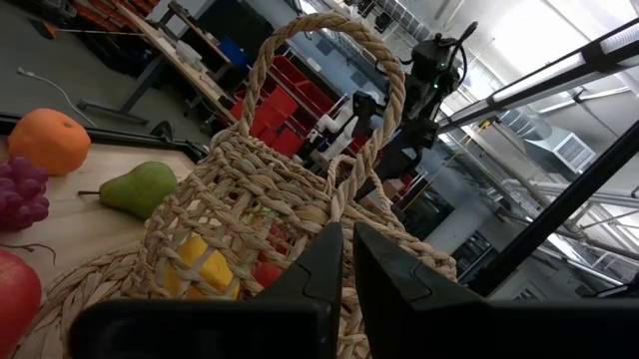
- Which side of the fingers is the red apple at x=21, y=289 on, and how far over? Use cm. No need to be exact. Return JSON. Positive means right.
- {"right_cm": -20}
- Would a 3.1 centimeters advance of the TCP along its approach vector fall short of the red apple at x=21, y=289? Return JSON.
- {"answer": true}
- wrist camera vertical offset from the tool axis to the red apple at x=21, y=289
Use cm. No need to be exact. Return JSON. Use signs: + is up.
- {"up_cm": -8}
